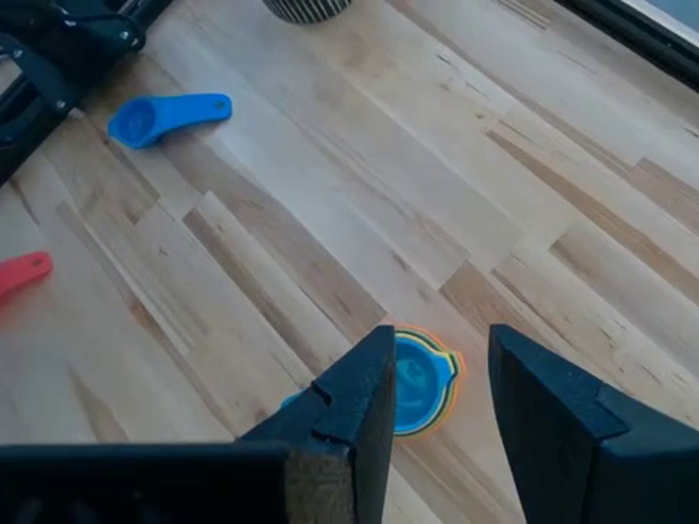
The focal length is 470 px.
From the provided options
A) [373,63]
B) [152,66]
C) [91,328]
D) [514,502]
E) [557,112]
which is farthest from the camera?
[152,66]

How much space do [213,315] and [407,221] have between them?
0.699 ft

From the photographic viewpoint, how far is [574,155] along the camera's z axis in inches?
15.49

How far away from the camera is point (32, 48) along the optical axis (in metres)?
0.540

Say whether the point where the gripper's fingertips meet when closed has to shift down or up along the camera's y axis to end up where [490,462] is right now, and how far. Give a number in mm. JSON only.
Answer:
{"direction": "down", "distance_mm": 145}

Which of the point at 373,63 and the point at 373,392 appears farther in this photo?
the point at 373,63

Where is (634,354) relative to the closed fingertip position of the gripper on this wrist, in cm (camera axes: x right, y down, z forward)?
(20.4, 5.5, 24.3)

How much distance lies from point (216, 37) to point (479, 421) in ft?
1.623

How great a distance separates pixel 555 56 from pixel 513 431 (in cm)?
42.8

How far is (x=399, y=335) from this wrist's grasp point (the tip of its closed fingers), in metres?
0.249

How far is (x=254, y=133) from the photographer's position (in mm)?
509

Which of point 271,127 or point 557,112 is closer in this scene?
point 557,112

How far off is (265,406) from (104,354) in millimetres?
194

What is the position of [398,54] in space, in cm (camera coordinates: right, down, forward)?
(5.0, -20.9, 47.0)

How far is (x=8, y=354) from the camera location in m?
0.560

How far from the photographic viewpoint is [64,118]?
1.968 feet

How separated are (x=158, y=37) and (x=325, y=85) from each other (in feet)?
0.764

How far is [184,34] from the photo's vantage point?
566mm

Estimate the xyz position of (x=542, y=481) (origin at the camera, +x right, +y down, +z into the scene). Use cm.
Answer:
(3.1, 3.5, 7.3)

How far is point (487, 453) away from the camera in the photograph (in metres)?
0.375

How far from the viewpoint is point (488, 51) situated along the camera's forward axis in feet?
1.437

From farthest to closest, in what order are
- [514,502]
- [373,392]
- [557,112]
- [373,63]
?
[373,63], [557,112], [514,502], [373,392]

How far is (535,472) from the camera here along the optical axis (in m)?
0.076

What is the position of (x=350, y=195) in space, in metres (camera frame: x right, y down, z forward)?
(0.002, -0.064, 0.458)

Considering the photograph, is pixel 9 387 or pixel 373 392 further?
pixel 9 387

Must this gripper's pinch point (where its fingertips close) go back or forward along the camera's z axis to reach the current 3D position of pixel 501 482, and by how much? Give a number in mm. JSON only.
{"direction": "forward", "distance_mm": 259}

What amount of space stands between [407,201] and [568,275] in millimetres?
158
